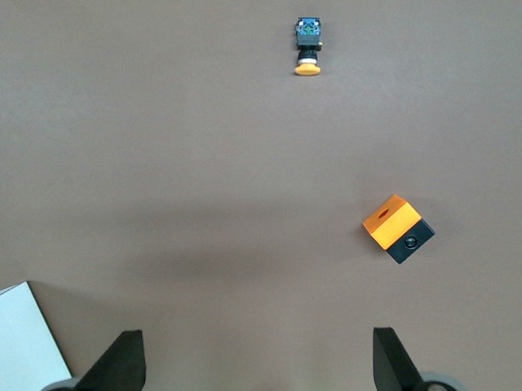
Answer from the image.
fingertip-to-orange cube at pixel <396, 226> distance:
44.1 centimeters.
